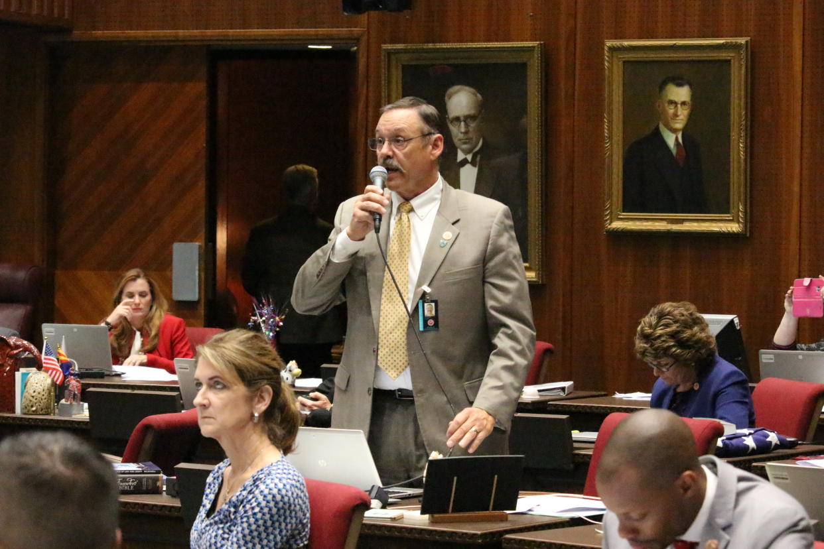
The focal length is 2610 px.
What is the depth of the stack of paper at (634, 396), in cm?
1300.0
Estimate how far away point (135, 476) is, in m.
7.90
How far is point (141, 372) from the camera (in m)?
13.90
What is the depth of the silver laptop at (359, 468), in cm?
708.6
